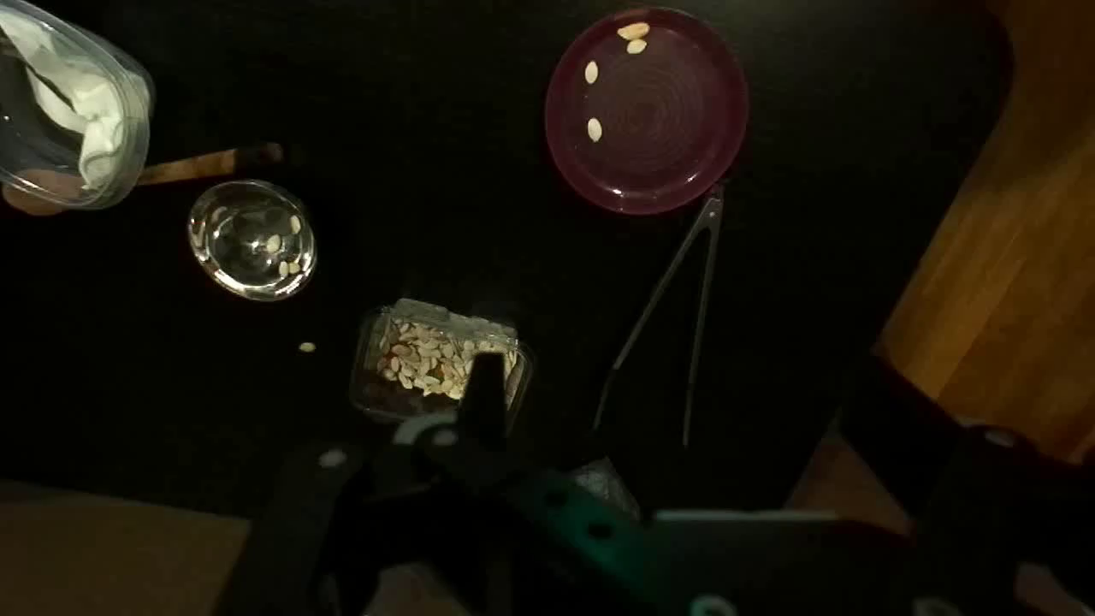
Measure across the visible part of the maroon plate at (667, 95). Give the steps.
Actual size ≈ 18.3 cm
Edge pixels: (545, 111), (747, 111)
Size in the image = 747 - 545 = 202 px
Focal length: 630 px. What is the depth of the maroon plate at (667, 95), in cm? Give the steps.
Depth = focal length * actual size / size in the image = 630 * 18.3 / 202 = 57.1 cm
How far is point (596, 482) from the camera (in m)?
0.76
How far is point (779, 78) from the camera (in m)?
0.57
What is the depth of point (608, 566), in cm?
7.7
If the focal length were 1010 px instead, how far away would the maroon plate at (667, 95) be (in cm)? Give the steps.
Depth = focal length * actual size / size in the image = 1010 * 18.3 / 202 = 91.5 cm
